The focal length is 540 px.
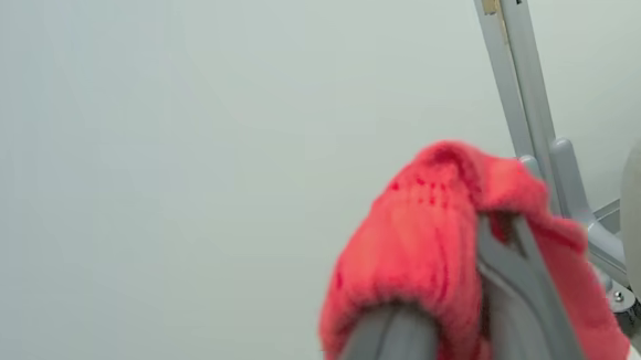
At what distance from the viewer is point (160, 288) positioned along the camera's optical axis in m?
0.743

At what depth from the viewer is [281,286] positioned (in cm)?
77.9

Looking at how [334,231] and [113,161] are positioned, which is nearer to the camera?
[113,161]

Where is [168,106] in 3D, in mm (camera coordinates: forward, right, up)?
(677, -171, 87)

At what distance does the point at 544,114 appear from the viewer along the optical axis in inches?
30.96

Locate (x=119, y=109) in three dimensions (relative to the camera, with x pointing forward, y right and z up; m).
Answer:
(0.668, -0.220, 0.081)

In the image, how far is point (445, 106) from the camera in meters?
0.750

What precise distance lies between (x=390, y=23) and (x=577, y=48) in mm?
305

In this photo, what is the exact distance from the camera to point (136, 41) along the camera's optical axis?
64.9 centimetres

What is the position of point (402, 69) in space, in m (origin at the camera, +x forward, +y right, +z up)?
(0.722, 0.110, 0.151)

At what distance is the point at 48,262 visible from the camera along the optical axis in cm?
70.4

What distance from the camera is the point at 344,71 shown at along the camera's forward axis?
707 mm

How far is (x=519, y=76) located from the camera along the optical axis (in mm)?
763

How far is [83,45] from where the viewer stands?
0.640m

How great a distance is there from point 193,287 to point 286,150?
0.696 ft

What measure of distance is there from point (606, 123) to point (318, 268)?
51.3 centimetres

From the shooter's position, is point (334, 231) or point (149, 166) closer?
point (149, 166)

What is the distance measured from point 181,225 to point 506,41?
0.503 meters

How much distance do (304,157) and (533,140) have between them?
35.6 cm

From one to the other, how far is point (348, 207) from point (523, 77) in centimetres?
32.2
